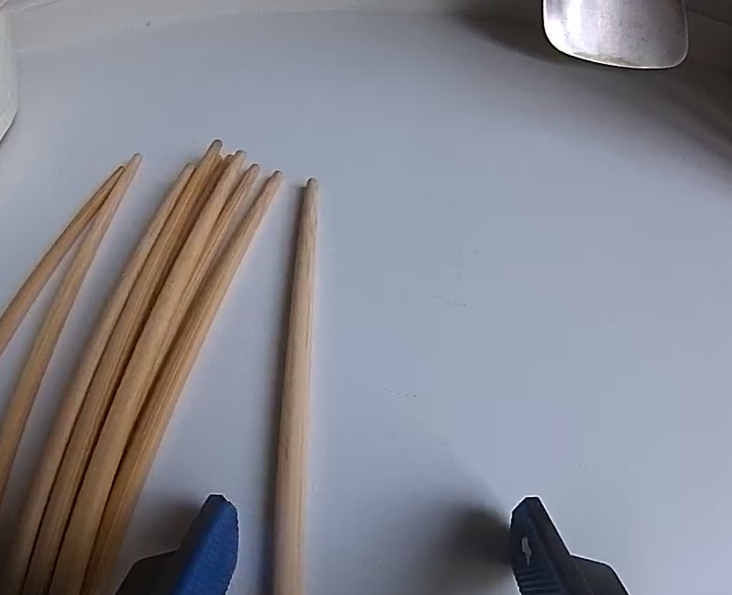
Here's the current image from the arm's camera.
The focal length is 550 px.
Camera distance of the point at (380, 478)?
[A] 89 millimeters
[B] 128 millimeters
[B]
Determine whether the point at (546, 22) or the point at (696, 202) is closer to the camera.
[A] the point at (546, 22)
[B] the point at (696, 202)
[B]
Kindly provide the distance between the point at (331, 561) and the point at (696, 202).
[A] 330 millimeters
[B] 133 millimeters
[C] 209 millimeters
[C]
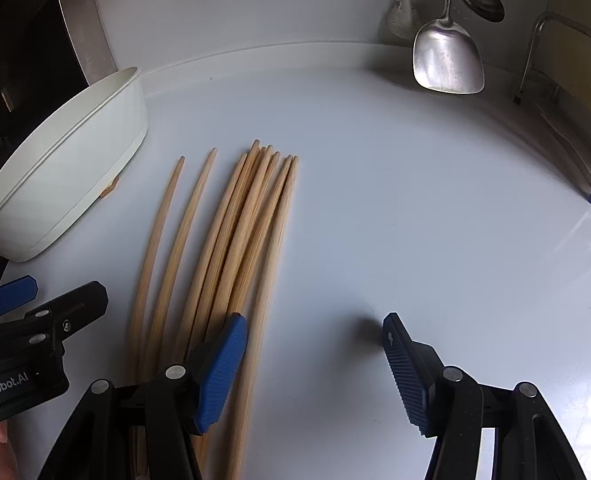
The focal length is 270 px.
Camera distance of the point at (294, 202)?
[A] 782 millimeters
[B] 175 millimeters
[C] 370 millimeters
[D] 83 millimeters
[B]
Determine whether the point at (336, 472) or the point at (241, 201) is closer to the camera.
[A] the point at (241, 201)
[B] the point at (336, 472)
[B]
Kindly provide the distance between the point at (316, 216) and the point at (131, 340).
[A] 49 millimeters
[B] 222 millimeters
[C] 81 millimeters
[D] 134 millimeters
[D]
